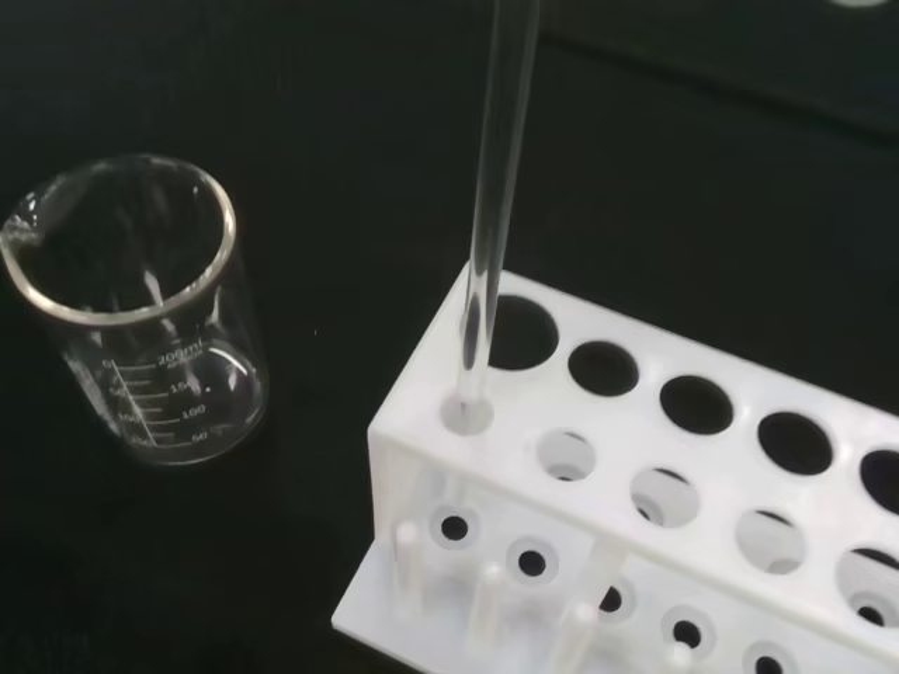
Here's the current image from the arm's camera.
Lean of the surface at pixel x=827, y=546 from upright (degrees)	89
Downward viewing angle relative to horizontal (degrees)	55
